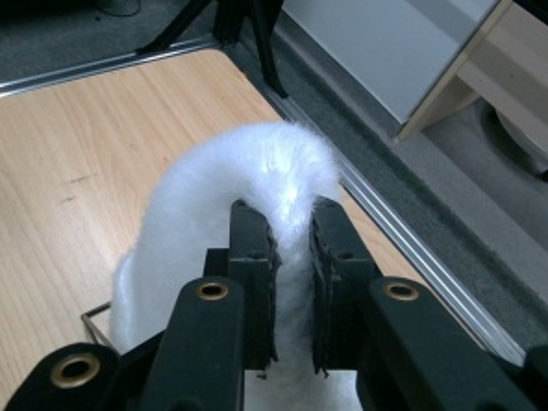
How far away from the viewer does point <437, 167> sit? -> Roughly 153.3 centimeters
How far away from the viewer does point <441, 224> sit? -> Roughly 137.9 centimeters
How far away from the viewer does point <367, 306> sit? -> Roughly 7.2 centimeters
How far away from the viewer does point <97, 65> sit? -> Roughly 130.3 centimeters
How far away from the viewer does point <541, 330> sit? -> Roughly 125.5 centimeters
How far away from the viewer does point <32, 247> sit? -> Roughly 37.1 centimeters
